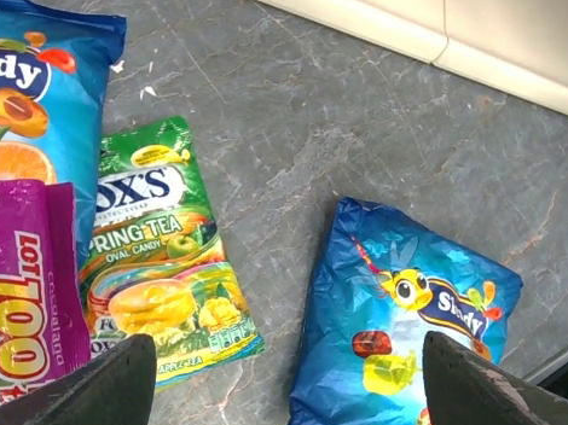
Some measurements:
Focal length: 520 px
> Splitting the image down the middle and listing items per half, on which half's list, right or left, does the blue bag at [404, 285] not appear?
Left.
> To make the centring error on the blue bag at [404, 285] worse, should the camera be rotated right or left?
Left.
